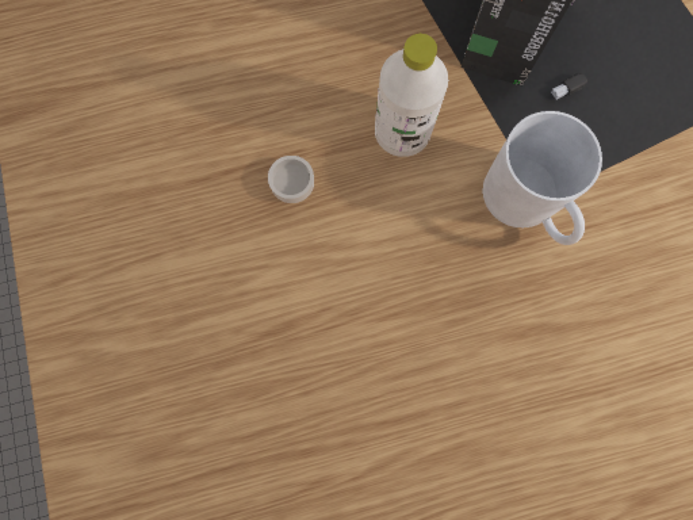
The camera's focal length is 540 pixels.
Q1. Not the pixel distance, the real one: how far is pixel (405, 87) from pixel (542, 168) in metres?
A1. 0.218

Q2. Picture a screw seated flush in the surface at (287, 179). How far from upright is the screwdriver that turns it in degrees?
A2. 0

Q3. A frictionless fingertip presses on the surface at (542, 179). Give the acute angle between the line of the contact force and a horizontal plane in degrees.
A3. 89

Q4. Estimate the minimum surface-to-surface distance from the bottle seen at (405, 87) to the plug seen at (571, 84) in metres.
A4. 0.153

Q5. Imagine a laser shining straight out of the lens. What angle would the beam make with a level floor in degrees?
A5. 78

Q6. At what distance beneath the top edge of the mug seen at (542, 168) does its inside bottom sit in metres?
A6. 0.103

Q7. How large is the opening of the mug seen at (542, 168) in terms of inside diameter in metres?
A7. 0.089

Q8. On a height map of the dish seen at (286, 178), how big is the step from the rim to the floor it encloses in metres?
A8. 0.015

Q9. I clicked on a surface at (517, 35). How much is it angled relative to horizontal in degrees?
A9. 90

